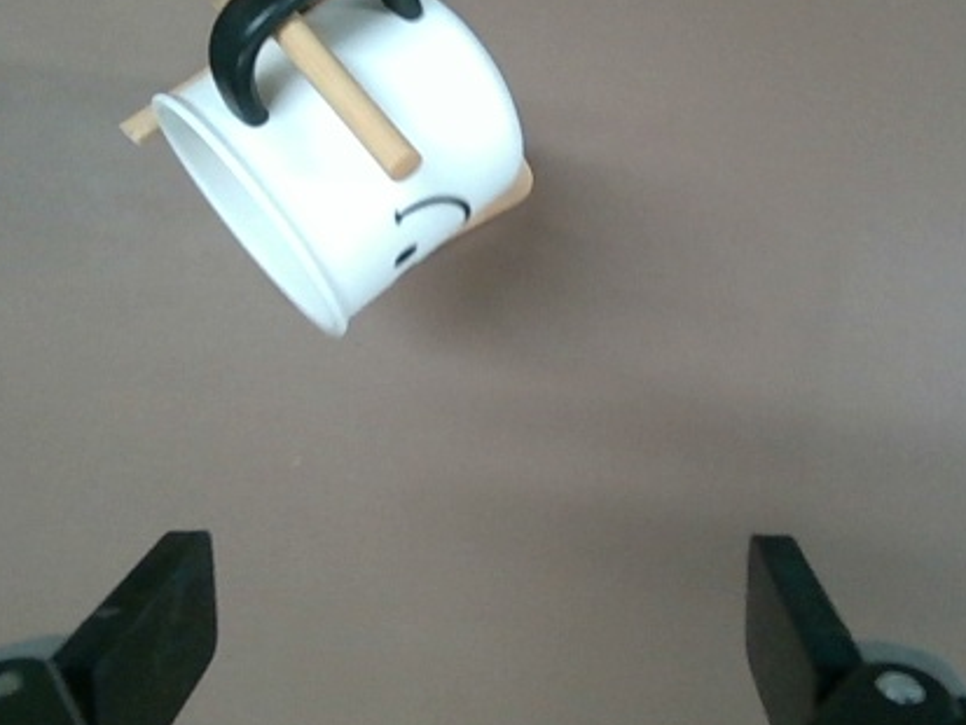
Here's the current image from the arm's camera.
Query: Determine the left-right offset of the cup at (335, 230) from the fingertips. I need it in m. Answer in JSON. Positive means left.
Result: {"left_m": 0.050}
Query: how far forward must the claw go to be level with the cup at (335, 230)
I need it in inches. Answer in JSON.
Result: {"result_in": 4.4}
